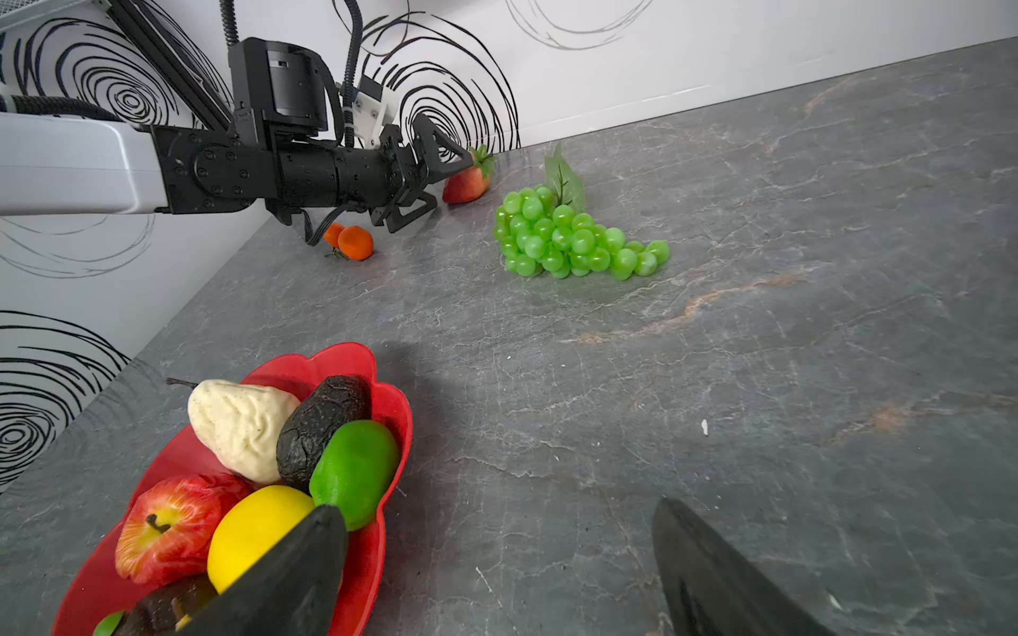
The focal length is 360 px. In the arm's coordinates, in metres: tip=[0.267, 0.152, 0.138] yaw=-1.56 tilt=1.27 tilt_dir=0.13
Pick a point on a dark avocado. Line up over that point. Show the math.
Dark avocado: pixel (337, 403)
Where the gripper would land: (587, 601)
Offset right in the picture ≈ -0.150 m
Offset up in the picture ≈ 0.111 m
Picture right, in the arm's axes = (cos(yaw), sin(yaw)) = (cos(-1.56), sin(-1.56)) = (0.011, -1.000)
Picture up, in the arm's axes = (-sin(yaw), cos(yaw)) = (1.000, 0.011)
Move = offset right × picture right + offset up × picture up = -0.150 × (0.011, -1.000) + 0.111 × (1.000, 0.011) = (0.109, 0.151) m
New position = tip + move = (0.267, 0.152) + (0.109, 0.151) = (0.376, 0.303) m
Distance to move = √(0.109² + 0.151²) = 0.186 m
Lined up before the move (within 0.02 m)? 0.186 ≥ 0.02, so no
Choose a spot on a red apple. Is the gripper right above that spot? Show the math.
Red apple: pixel (175, 515)
Where the gripper would land: (587, 601)
Offset right in the picture ≈ -0.241 m
Offset up in the picture ≈ 0.046 m
Picture right, in the arm's axes = (cos(yaw), sin(yaw)) = (cos(-1.56), sin(-1.56)) = (0.011, -1.000)
Picture up, in the arm's axes = (-sin(yaw), cos(yaw)) = (1.000, 0.011)
Move = offset right × picture right + offset up × picture up = -0.241 × (0.011, -1.000) + 0.046 × (1.000, 0.011) = (0.043, 0.242) m
New position = tip + move = (0.267, 0.152) + (0.043, 0.242) = (0.310, 0.394) m
Distance to move = √(0.043² + 0.242²) = 0.246 m
Lined up (within 0.02 m)? 0.246 ≥ 0.02, so no
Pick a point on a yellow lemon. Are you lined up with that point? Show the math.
Yellow lemon: pixel (273, 509)
Where the gripper would land: (587, 601)
Offset right in the picture ≈ -0.166 m
Offset up in the picture ≈ 0.043 m
Picture right, in the arm's axes = (cos(yaw), sin(yaw)) = (cos(-1.56), sin(-1.56)) = (0.011, -1.000)
Picture up, in the arm's axes = (-sin(yaw), cos(yaw)) = (1.000, 0.011)
Move = offset right × picture right + offset up × picture up = -0.166 × (0.011, -1.000) + 0.043 × (1.000, 0.011) = (0.041, 0.166) m
New position = tip + move = (0.267, 0.152) + (0.041, 0.166) = (0.308, 0.318) m
Distance to move = √(0.041² + 0.166²) = 0.171 m
Lined up (within 0.02 m)? 0.171 ≥ 0.02, so no
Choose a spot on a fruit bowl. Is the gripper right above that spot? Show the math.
Fruit bowl: pixel (101, 592)
Where the gripper would land: (587, 601)
Offset right in the picture ≈ -0.317 m
Offset up in the picture ≈ 0.016 m
Picture right, in the arm's axes = (cos(yaw), sin(yaw)) = (cos(-1.56), sin(-1.56)) = (0.011, -1.000)
Picture up, in the arm's axes = (-sin(yaw), cos(yaw)) = (1.000, 0.011)
Move = offset right × picture right + offset up × picture up = -0.317 × (0.011, -1.000) + 0.016 × (1.000, 0.011) = (0.013, 0.317) m
New position = tip + move = (0.267, 0.152) + (0.013, 0.317) = (0.280, 0.469) m
Distance to move = √(0.013² + 0.317²) = 0.317 m
Lined up (within 0.02 m)? 0.317 ≥ 0.02, so no
